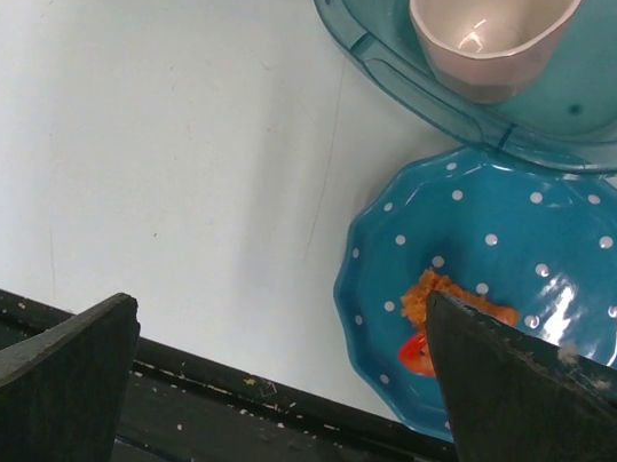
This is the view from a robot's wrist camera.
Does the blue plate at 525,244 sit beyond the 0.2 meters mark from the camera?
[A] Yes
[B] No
A
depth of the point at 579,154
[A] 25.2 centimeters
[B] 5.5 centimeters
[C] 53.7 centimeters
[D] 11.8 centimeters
A
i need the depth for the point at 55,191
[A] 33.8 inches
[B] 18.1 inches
B
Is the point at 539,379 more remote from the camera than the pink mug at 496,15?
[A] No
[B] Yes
A
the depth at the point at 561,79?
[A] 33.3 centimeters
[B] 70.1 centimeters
A
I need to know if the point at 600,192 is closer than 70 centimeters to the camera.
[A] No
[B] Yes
B
